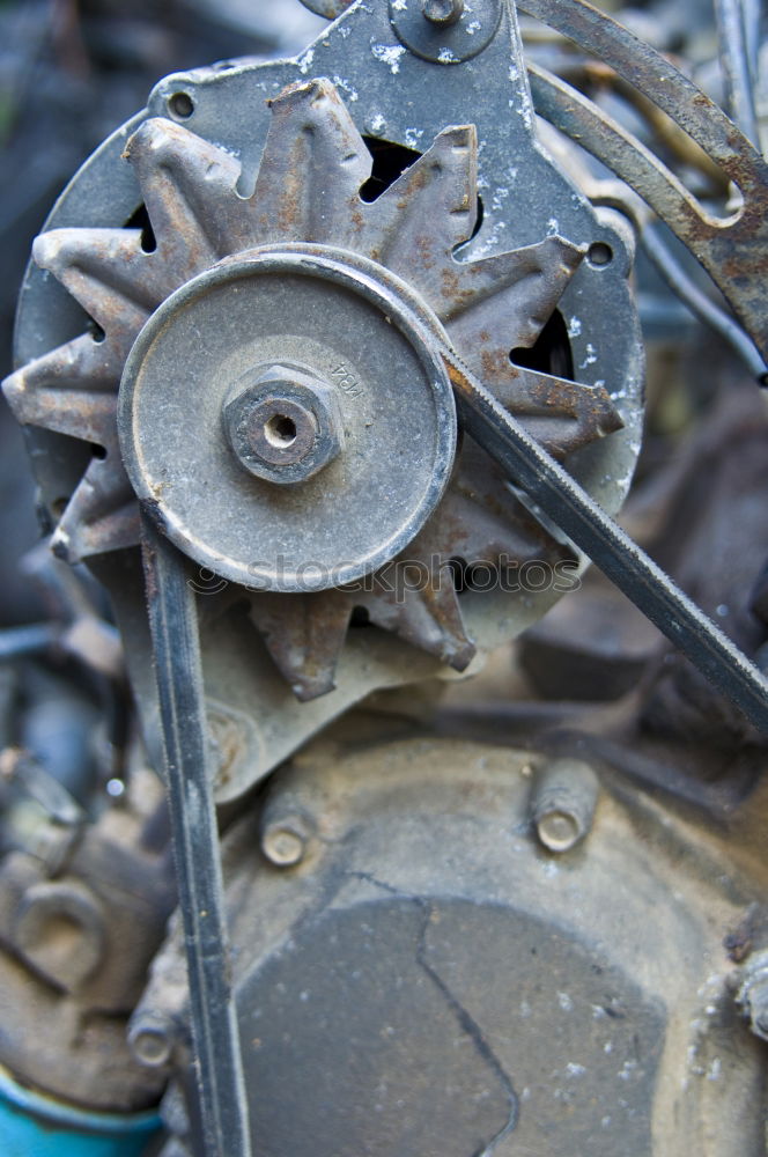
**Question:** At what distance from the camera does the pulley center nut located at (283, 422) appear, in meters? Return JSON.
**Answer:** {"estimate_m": 0.337}

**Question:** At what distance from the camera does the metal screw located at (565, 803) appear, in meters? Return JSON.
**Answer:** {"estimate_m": 0.391}

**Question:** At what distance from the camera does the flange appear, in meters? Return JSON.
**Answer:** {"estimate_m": 0.334}

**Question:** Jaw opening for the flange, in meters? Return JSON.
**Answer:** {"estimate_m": 0.068}

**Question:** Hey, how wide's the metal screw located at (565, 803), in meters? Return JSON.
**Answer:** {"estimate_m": 0.014}

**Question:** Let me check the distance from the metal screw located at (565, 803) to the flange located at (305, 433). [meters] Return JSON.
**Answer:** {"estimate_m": 0.112}

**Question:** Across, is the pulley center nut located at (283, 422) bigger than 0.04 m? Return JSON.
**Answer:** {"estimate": false}

